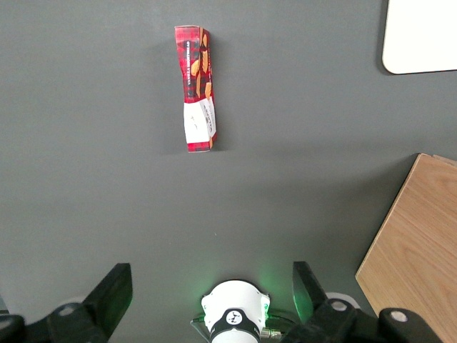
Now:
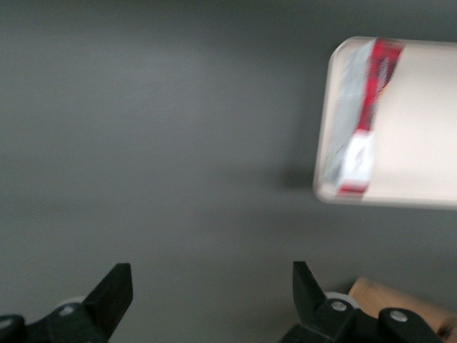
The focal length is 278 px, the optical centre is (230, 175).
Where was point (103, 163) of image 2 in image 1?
hidden
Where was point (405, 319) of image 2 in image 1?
on the gripper
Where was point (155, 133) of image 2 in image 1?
[236, 30]
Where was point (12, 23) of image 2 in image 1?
out of view
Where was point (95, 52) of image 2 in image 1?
out of view
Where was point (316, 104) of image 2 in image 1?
out of view
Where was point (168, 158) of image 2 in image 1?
[248, 53]
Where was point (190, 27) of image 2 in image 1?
out of view
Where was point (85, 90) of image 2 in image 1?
out of view
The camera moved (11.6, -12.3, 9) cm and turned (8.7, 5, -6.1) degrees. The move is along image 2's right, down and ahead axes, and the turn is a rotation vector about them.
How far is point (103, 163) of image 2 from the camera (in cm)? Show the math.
In image 1: hidden, so can't triangulate
Depth by eye ≈ 47.9 cm
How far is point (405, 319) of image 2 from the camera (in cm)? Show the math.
In image 1: it moves with the camera, so can't triangulate
Depth by eye ≈ 9.2 cm
